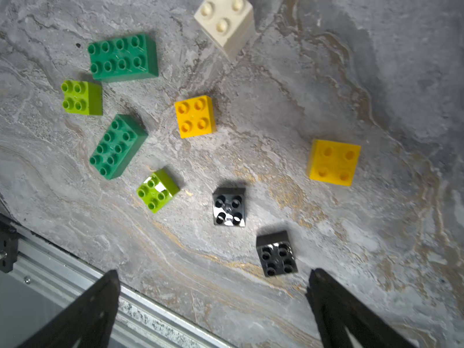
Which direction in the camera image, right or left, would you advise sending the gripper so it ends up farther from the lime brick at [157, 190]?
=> right
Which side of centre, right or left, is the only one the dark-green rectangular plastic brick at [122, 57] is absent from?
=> right
